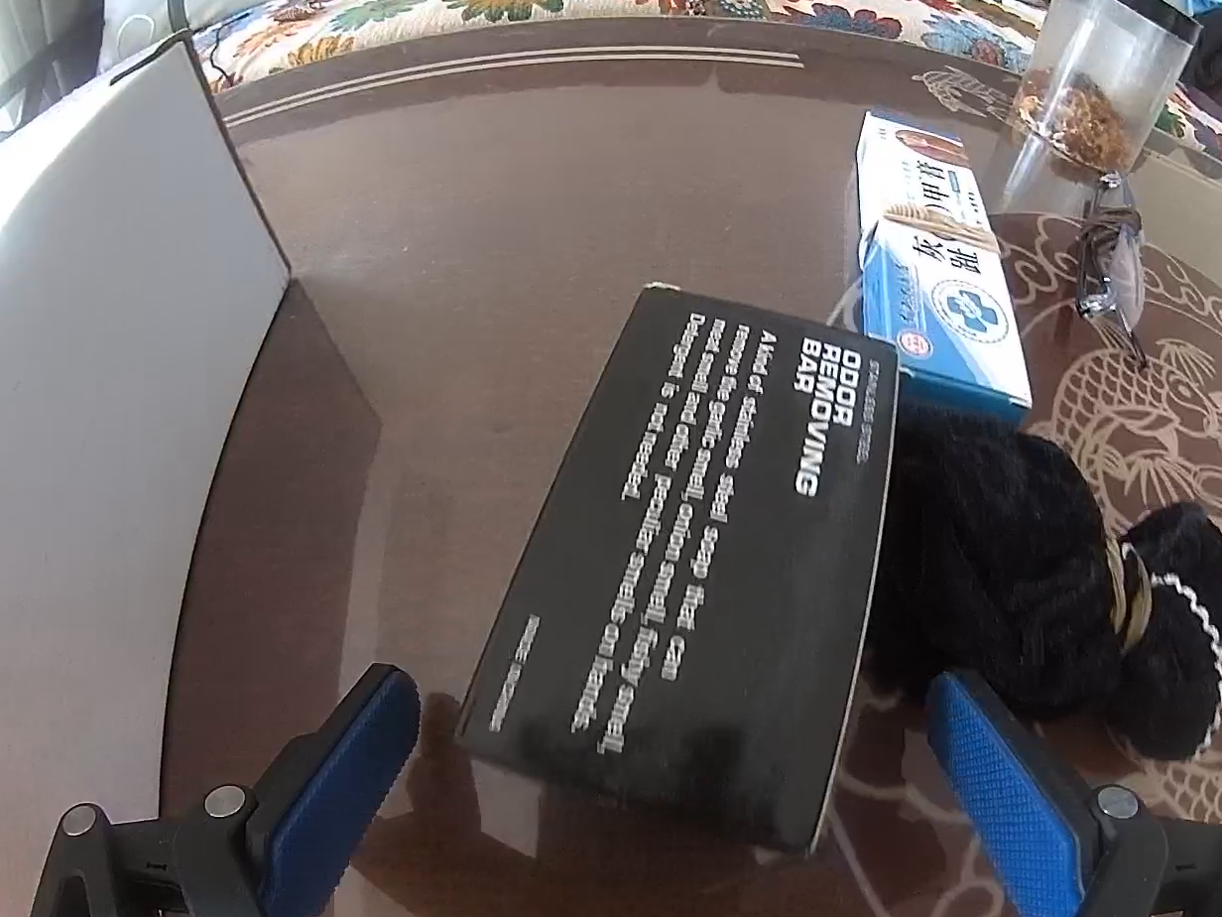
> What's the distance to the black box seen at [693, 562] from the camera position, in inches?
It's 3.9in away.
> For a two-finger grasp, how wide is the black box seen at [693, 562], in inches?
About 2.2in across.
